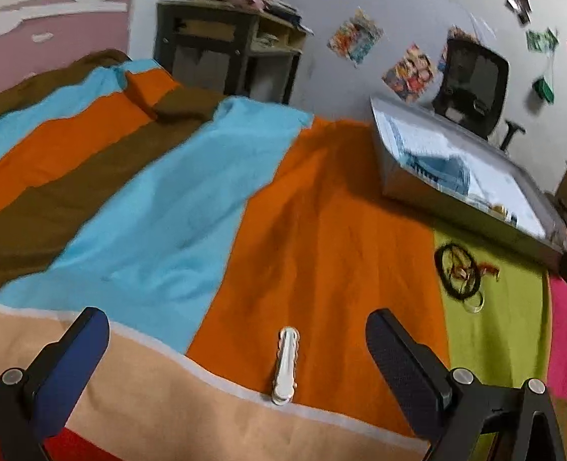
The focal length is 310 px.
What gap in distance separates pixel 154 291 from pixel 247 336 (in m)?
0.08

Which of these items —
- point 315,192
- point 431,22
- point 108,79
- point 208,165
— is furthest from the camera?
point 431,22

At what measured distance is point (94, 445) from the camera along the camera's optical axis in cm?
11.9

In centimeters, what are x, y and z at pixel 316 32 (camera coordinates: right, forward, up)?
(27.4, 180.1, 134.1)

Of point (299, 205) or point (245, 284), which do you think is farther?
point (299, 205)

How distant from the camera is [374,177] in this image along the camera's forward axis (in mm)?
318

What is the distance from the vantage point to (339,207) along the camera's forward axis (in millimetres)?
285

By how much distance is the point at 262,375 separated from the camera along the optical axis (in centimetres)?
19.1

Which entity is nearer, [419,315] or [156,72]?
[419,315]

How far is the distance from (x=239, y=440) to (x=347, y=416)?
7.0 centimetres

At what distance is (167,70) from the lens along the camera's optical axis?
1.02 metres

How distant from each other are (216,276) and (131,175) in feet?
0.81

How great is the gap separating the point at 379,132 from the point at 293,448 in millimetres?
291

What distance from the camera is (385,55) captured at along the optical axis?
178.1 cm

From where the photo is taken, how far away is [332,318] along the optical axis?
0.22m

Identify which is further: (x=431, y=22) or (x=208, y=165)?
(x=431, y=22)

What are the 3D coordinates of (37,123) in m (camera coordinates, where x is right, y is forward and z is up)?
(-0.465, 0.428, 0.208)

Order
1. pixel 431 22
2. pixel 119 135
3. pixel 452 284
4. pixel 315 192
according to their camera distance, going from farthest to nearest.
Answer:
pixel 431 22 > pixel 119 135 > pixel 315 192 > pixel 452 284

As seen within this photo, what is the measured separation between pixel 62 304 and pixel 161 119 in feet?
1.68

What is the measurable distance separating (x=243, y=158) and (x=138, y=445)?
12.63 inches

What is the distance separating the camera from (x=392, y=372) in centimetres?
9.0

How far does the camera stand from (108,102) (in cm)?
58.2

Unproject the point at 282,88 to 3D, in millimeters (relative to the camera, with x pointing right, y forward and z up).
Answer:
(21, 2054, 1013)
